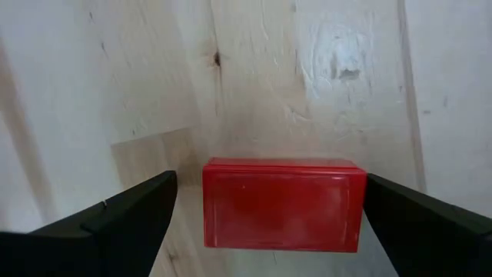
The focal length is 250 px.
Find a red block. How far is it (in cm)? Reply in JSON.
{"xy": [284, 204], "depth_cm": 9.3}
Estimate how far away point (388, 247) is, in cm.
8.9
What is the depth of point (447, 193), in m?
0.108
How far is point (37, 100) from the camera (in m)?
0.109
